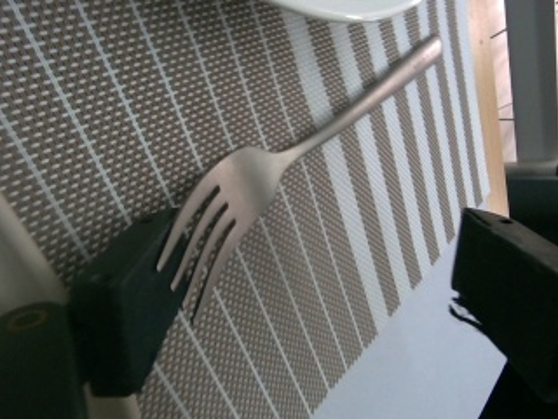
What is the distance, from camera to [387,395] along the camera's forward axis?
0.195 m

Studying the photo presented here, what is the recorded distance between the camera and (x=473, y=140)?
0.239 m

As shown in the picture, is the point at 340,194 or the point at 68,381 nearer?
the point at 68,381

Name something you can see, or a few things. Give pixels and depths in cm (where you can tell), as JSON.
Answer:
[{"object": "white plate", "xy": [344, 6]}, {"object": "metal fork", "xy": [265, 175], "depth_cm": 12.3}, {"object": "striped placemat", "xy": [91, 112], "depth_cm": 8.6}]

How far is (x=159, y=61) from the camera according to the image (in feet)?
0.311

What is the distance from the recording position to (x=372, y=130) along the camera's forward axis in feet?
0.529

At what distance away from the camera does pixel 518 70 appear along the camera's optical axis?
2056 millimetres

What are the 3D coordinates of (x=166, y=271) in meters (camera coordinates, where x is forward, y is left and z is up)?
(0.078, 0.023, -0.013)

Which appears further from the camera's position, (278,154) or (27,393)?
(278,154)

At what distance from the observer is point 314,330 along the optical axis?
5.91 inches

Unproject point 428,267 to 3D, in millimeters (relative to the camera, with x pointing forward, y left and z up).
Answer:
(212, -84, -33)

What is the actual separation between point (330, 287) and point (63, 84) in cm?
11.4

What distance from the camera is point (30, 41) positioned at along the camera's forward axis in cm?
7.6

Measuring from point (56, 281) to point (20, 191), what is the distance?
20 mm

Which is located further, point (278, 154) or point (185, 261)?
point (278, 154)

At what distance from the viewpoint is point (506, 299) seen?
78 millimetres

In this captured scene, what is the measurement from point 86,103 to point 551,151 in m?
2.721

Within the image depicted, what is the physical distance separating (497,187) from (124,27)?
0.957ft
